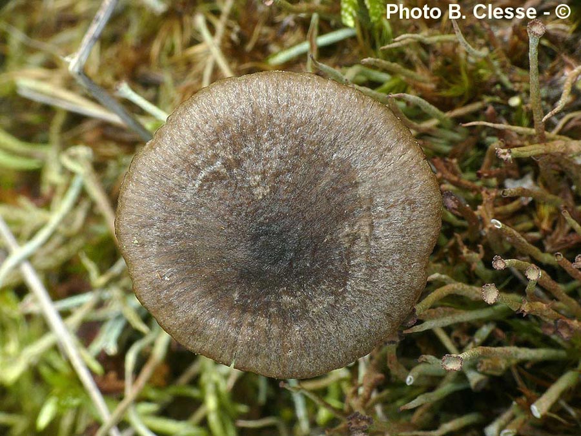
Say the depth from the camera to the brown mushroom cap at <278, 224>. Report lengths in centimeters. ~6.7 cm
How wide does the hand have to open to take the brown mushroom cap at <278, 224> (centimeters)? ~2.6 cm
